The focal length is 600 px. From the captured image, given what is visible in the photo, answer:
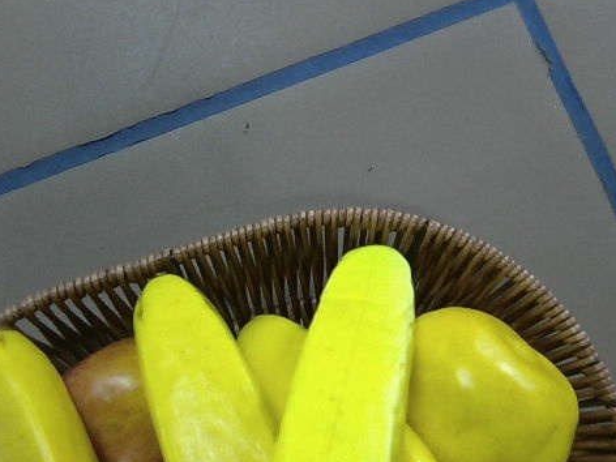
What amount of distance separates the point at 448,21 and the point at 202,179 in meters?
0.150

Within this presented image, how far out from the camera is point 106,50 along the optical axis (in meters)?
0.310

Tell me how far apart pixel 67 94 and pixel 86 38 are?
0.102ft

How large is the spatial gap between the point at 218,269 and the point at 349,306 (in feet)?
0.245

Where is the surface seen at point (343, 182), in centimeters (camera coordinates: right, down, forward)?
(1.8, -2.4, 30.1)

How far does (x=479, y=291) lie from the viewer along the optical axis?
0.262 metres

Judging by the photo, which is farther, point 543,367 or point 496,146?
point 496,146

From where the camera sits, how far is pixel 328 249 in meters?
0.264

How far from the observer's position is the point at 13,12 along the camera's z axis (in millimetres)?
312

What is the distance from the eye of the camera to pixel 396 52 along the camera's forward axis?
1.026ft

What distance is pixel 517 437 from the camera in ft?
0.674

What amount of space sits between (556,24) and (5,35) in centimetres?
28.3

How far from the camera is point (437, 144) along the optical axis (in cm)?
30.5

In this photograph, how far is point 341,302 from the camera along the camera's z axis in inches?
8.15

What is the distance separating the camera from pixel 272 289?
27.3 cm

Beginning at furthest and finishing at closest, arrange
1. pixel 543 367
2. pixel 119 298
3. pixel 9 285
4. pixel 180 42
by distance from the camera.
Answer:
1. pixel 180 42
2. pixel 9 285
3. pixel 119 298
4. pixel 543 367

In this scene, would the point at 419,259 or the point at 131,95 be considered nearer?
the point at 419,259

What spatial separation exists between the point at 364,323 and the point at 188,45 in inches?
7.32

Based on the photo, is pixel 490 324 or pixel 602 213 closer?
pixel 490 324

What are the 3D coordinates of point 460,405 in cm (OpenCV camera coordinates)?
(5.3, 6.1, 20.9)

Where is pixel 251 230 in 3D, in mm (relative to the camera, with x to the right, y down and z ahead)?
(-24, 0, 251)

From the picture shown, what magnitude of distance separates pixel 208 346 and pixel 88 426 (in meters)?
0.060

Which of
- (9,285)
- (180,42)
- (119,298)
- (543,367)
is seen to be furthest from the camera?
(180,42)
